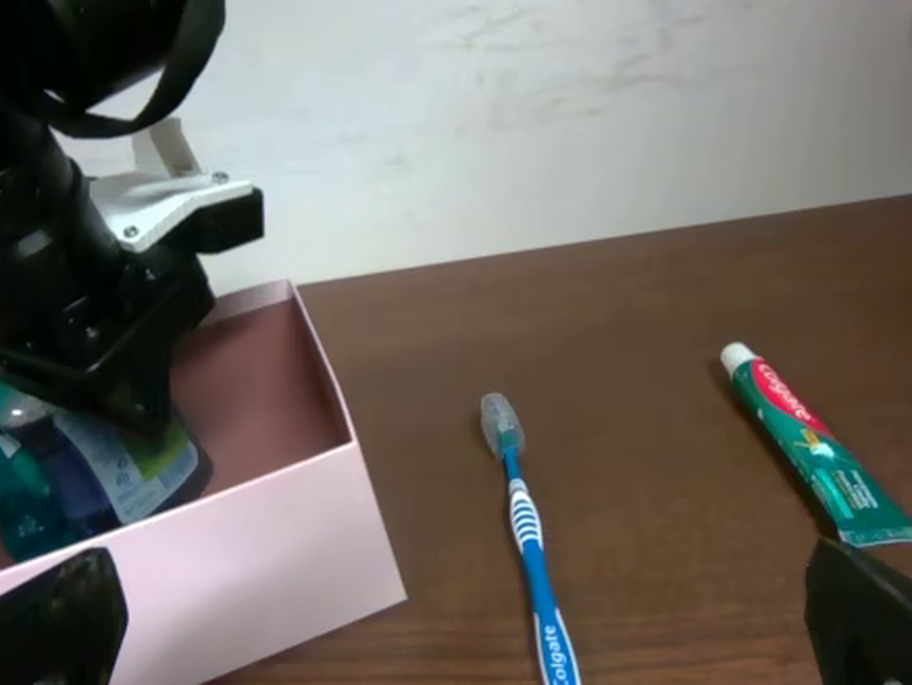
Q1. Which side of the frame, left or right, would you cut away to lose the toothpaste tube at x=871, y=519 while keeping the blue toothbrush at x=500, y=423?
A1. right

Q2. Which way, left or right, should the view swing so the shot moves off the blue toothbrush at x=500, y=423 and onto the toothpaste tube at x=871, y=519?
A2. right

